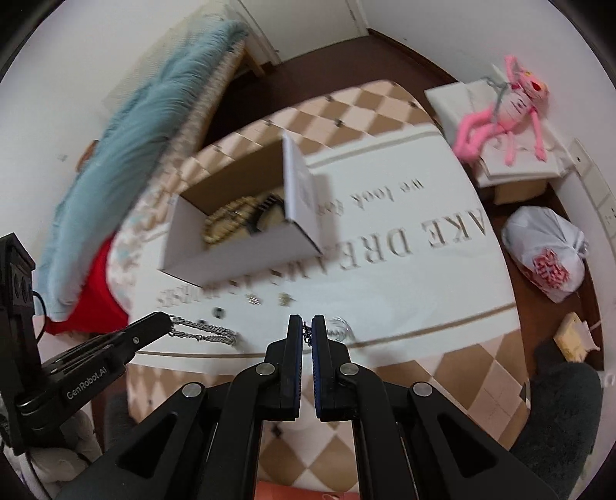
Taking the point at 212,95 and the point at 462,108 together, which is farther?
the point at 212,95

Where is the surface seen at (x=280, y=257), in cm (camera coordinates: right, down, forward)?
(-2.6, -0.5, 24.3)

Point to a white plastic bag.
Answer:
[546, 254]

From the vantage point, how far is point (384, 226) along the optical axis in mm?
231

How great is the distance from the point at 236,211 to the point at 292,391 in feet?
0.955

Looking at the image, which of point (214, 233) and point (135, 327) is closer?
point (135, 327)

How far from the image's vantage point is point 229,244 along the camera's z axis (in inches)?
8.21

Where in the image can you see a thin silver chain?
[336,326]

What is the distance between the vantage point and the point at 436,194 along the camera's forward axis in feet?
0.719

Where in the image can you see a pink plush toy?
[504,111]

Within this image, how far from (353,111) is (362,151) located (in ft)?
0.331

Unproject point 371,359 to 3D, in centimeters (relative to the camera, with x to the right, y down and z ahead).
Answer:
(5.8, 8.6, 19.1)

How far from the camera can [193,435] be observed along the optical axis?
45mm

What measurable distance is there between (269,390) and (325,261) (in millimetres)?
182

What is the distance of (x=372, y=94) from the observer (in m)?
0.316

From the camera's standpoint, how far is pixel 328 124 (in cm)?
32.2

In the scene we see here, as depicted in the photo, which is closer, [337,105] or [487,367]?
[487,367]

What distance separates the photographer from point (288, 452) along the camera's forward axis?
0.597 ft

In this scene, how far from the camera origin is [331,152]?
29.7 cm

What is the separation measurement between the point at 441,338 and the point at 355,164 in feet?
0.719
